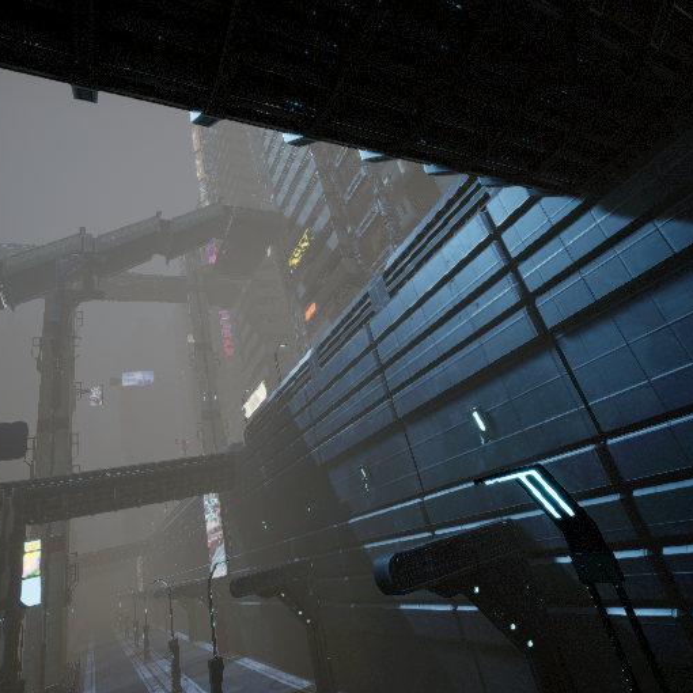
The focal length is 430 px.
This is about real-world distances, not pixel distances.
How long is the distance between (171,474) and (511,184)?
1067 inches

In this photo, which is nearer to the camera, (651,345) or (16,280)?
(651,345)

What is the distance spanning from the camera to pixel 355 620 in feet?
55.5

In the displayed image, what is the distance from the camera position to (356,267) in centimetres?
3607

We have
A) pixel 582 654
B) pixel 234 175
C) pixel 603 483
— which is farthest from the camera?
pixel 234 175

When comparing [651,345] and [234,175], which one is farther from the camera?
[234,175]

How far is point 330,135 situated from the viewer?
19.2ft

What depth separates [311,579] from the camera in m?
19.5

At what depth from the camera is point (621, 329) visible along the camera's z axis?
8.50 metres

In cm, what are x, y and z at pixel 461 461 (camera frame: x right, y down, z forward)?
(310, 307, 1219)

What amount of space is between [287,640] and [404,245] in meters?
21.0

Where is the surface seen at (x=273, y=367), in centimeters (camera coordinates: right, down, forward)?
(-974, 257, 5753)

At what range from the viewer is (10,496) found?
2603 centimetres

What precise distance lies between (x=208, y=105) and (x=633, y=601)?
10644mm

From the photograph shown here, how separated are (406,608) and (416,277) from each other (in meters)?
10.3

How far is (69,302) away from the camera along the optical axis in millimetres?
38684

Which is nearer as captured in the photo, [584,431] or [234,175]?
[584,431]

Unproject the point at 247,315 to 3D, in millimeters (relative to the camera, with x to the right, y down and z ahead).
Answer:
(-15220, -4934, 65957)

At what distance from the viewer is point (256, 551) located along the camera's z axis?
87.3ft

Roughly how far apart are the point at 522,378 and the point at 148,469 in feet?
81.1

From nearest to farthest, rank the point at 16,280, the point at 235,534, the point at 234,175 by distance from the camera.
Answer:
the point at 235,534 → the point at 16,280 → the point at 234,175

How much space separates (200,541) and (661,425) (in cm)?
4200

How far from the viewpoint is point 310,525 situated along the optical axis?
67.2 feet
